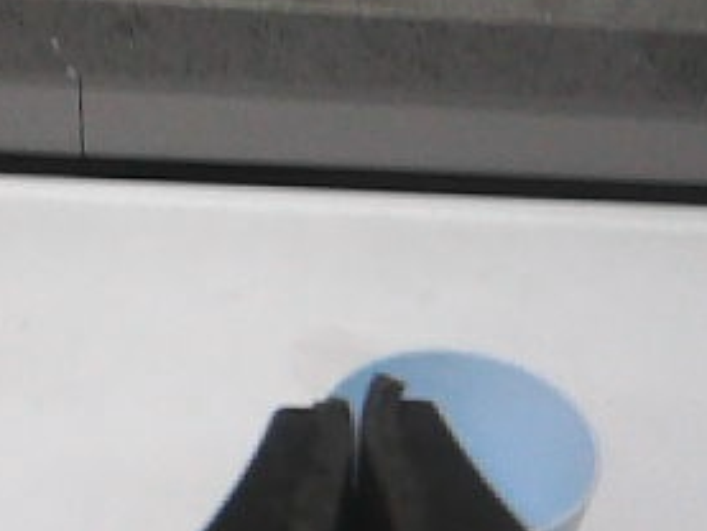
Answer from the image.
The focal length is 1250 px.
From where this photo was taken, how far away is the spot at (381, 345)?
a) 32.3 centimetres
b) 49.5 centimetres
b)

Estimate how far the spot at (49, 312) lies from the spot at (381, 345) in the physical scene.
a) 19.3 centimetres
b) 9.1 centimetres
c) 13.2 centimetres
c)

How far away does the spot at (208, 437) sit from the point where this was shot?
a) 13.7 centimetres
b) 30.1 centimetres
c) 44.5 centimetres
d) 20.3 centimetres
c)

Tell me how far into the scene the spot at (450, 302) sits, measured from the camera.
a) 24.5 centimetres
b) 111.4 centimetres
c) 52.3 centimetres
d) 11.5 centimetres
c)

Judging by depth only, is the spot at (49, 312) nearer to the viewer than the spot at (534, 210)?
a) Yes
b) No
a)

